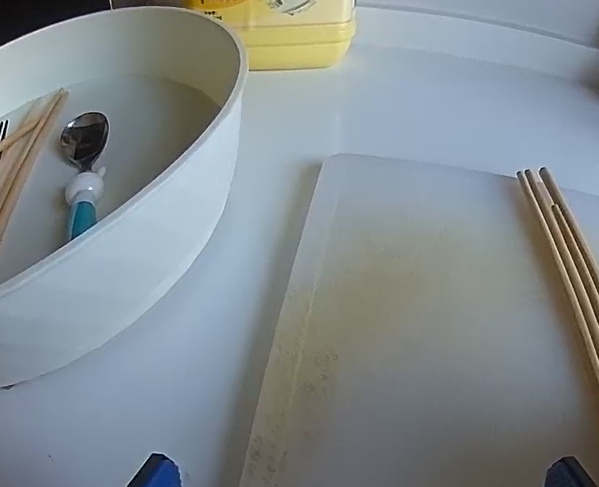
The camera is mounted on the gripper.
[request] how far apart pixel [495, 284] and pixel [92, 217]
A: 200 mm
B: 402 mm
C: 808 mm
D: 1626 mm
[reply] A
[request] I'm trying to figure out how much farther back pixel [250, 173] is than pixel [432, 430]. Any idea?
A: 275 mm
B: 128 mm
[reply] B
[request] Which of these two is further from the camera: pixel [272, 272], pixel [459, 82]?
A: pixel [272, 272]
B: pixel [459, 82]
[reply] B
[request] Distance of pixel [432, 430] relative to pixel [497, 276]?
A: 129 mm
B: 44 mm
C: 90 mm
D: 63 mm
[reply] C
